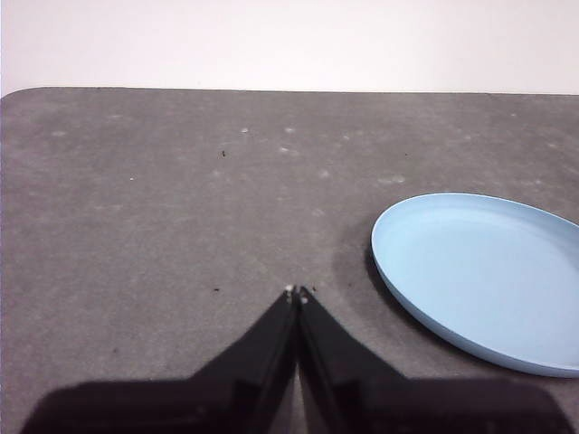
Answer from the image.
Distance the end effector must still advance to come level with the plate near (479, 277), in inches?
About 7.2 in.
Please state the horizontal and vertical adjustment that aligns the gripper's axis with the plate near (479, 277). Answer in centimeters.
Right 14.3 cm / down 8.6 cm.
